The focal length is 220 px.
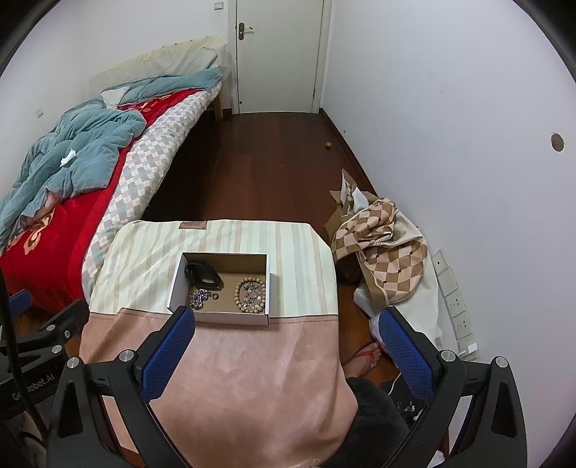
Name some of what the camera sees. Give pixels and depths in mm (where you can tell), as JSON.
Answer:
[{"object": "wooden bead bracelet", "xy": [238, 292]}, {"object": "white cardboard box", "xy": [176, 277], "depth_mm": 384}, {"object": "bed", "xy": [72, 180]}, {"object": "sandal", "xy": [369, 360], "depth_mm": 697}, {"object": "cloth-covered table", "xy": [151, 259], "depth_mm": 467}, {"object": "black band", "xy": [203, 274]}]

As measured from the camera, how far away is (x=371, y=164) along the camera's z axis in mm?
1253

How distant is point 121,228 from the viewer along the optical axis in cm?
52.2

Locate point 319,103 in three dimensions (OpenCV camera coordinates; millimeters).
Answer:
(354, -1535, 2055)

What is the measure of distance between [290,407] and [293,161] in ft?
4.908

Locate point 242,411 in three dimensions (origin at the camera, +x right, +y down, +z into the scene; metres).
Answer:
(-0.077, 0.294, 0.304)

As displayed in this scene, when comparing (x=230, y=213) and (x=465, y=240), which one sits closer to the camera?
(x=465, y=240)

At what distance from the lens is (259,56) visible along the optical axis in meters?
1.542

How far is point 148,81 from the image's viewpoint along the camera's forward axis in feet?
4.426

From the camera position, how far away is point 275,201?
1.263m

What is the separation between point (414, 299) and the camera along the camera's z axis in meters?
0.723

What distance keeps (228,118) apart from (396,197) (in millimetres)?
1856

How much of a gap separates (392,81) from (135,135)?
128.1 centimetres

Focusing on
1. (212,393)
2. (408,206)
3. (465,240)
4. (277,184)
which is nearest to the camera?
(212,393)

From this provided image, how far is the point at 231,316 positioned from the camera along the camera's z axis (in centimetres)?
36.4

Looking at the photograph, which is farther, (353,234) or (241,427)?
(353,234)

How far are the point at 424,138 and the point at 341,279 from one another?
28.78 inches

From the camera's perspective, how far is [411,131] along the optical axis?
79.7cm
